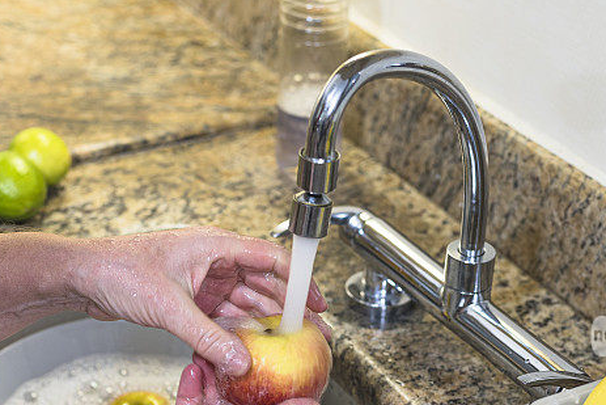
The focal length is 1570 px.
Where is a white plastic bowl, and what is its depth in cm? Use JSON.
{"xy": [51, 358], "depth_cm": 122.4}
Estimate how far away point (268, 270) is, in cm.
103.8
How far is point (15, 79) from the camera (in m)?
1.47
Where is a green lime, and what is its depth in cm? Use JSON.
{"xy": [9, 186], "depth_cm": 122.2}
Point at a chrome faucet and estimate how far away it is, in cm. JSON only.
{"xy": [398, 252], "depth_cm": 111.8}
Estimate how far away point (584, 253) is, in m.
1.14
